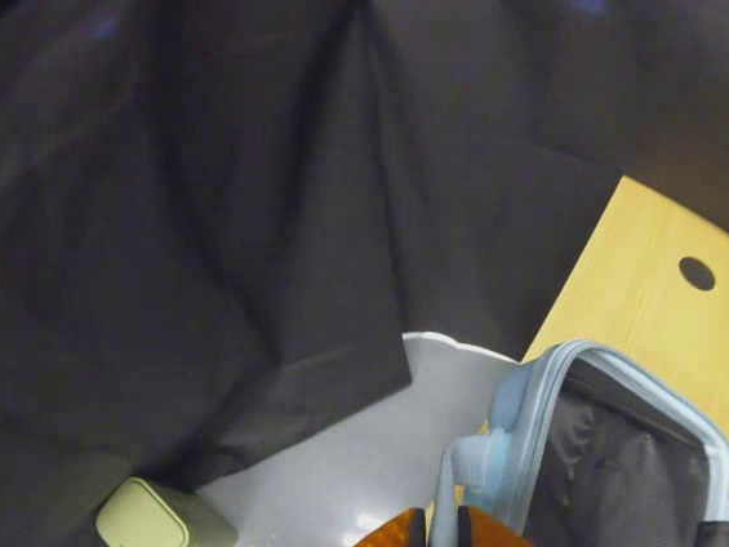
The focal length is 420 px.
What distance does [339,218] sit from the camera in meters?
0.653

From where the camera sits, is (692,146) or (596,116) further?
(596,116)

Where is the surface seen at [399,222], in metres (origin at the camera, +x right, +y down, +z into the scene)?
(0.061, -0.107, 0.753)

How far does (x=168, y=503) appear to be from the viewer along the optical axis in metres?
0.658

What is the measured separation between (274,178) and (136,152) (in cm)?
20.9

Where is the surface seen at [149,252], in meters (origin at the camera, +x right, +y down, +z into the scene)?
(-0.260, -0.041, 0.451)

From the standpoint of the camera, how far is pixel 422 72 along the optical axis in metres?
0.503

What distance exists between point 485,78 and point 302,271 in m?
0.437

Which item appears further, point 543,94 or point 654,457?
point 543,94

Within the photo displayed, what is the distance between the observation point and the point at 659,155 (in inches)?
16.68

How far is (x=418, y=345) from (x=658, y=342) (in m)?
0.803

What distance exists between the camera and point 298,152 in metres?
0.540

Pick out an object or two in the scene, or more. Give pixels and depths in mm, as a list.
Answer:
- open suitcase (657,508): 191 mm

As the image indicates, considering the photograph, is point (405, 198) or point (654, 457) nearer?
point (654, 457)

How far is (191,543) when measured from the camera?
61.2 centimetres

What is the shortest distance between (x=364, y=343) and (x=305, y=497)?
0.469 metres

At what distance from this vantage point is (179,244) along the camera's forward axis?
0.486 m

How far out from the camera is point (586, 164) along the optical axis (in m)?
0.518
